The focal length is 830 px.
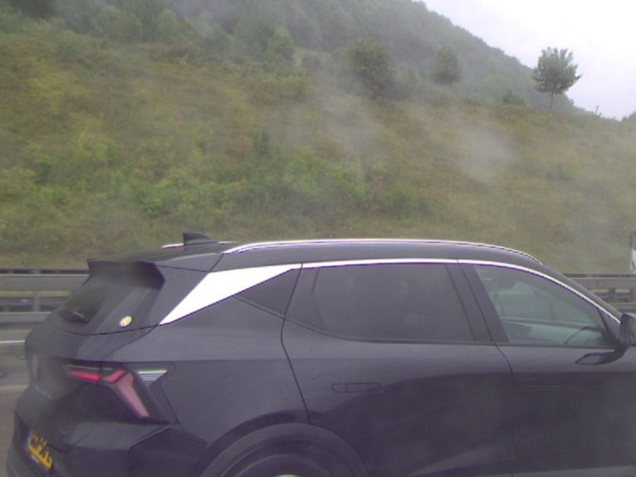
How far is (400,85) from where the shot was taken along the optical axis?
231ft

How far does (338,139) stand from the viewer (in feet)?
180

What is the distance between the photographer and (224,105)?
54.2 meters

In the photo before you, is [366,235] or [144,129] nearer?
[366,235]

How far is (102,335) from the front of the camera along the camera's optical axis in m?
3.13

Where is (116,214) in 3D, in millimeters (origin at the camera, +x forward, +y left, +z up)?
(34815, 8411, 953)

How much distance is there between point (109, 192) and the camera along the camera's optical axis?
3733 centimetres

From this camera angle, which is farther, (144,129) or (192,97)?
(192,97)

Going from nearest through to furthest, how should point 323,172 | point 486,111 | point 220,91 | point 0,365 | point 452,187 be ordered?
point 0,365 → point 323,172 → point 452,187 → point 220,91 → point 486,111

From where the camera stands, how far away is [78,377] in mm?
2891

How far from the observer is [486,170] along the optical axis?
187ft

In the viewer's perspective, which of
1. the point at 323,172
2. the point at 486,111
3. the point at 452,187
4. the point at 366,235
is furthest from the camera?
the point at 486,111

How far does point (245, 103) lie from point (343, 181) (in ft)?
46.0

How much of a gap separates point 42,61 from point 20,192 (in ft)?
64.0

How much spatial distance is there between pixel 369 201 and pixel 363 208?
1.78 ft

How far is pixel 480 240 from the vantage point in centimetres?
4400

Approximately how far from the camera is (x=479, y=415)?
12.7 ft

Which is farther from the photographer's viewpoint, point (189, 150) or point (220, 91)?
point (220, 91)

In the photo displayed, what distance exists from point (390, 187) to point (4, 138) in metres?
19.9

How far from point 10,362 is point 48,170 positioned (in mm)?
37084

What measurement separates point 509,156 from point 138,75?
26.7 m

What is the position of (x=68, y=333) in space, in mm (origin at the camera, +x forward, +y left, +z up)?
(3370, 1013, -371)

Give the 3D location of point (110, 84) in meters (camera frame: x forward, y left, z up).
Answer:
(51.51, 12.83, 9.18)
